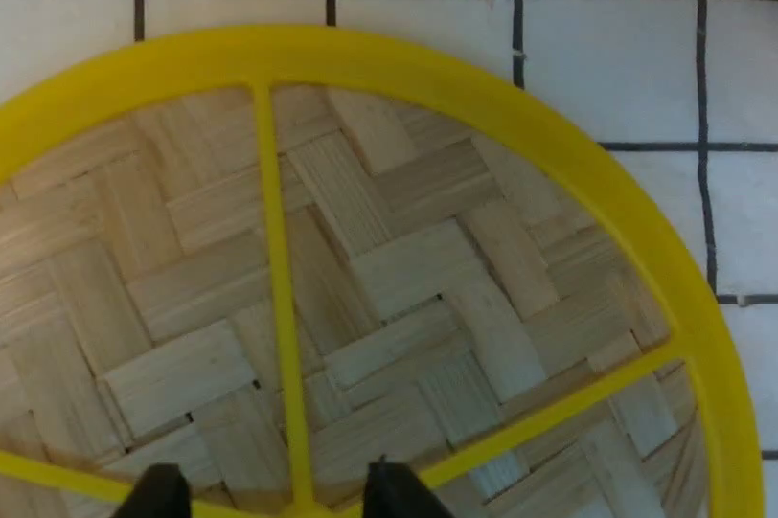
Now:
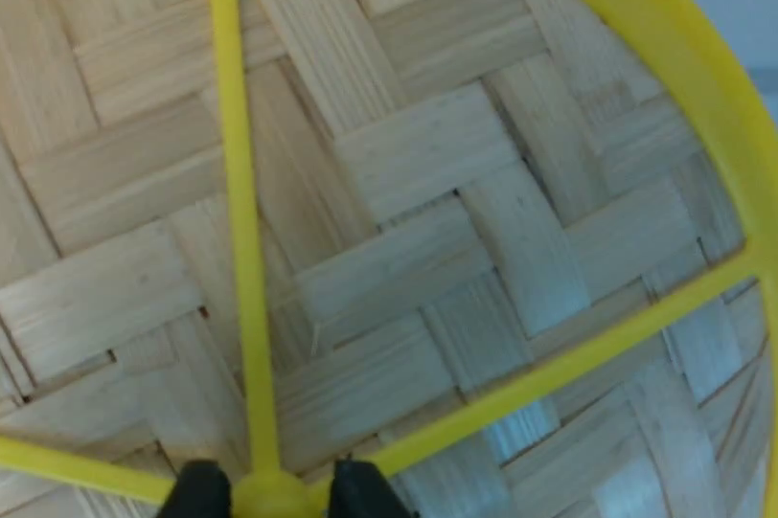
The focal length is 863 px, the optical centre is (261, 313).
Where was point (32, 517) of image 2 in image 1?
out of view
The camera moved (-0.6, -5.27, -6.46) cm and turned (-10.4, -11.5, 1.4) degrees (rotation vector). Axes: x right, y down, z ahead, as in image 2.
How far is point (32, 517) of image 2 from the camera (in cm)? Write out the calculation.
In image 1: out of view, so can't triangulate
Depth by eye ≈ 12.4 cm
